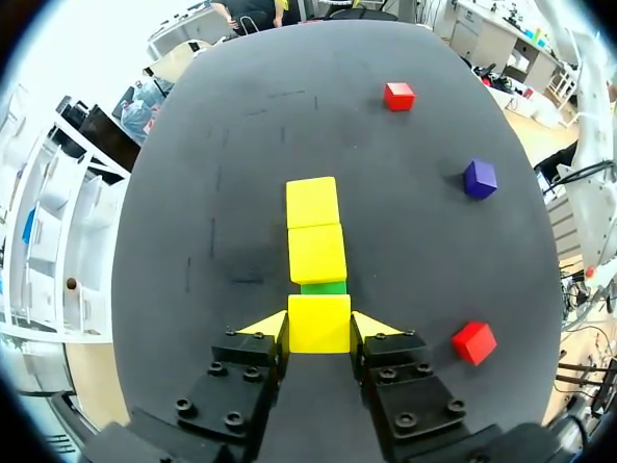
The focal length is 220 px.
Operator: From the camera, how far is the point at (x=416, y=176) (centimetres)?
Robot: 21.9
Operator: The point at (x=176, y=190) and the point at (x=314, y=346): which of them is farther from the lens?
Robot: point at (x=176, y=190)
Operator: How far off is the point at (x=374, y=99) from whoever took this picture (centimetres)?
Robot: 26.2
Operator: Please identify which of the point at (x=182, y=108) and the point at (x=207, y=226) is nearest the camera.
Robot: point at (x=207, y=226)
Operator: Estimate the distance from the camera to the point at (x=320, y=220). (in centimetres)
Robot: 12.5
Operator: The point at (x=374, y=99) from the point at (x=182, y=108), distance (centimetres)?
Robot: 35.4
